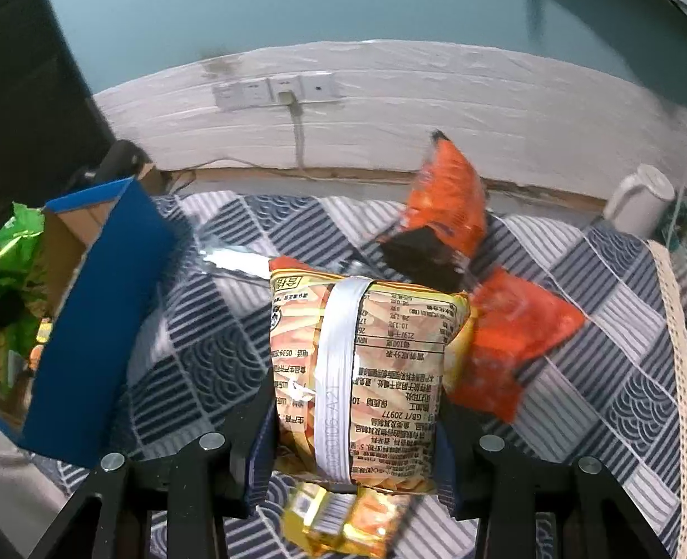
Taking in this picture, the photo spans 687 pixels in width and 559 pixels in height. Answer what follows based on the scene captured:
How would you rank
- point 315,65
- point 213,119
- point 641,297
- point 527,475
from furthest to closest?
point 213,119, point 315,65, point 641,297, point 527,475

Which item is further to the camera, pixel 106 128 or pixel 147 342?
pixel 106 128

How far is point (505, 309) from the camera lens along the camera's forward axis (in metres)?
0.291

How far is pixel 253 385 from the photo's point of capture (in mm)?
299

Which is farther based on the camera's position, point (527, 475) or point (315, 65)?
point (315, 65)

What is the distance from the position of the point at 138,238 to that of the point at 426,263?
0.308m

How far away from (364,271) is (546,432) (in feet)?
0.738

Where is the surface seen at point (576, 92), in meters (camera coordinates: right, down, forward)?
(0.522, -0.432, 0.563)

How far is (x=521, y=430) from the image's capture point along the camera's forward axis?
25.2cm

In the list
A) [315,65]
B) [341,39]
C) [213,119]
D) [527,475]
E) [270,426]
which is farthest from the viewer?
[213,119]

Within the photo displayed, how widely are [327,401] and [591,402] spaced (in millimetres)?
299

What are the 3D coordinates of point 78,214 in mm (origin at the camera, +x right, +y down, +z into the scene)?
(-383, -97, 382)

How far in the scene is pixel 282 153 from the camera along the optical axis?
95.1 centimetres

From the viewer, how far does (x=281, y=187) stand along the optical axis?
3.234 ft

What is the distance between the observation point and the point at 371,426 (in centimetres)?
8.7

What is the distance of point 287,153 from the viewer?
94.7 centimetres

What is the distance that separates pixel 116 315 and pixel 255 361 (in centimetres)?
16.1

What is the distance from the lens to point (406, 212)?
1.069 ft

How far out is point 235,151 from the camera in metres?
0.967

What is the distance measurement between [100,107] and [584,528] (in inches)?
53.60

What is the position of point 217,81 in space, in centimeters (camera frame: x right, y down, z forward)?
(-33.6, -52.8, 76.0)

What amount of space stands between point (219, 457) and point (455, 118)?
845 mm

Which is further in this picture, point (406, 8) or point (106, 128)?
point (106, 128)
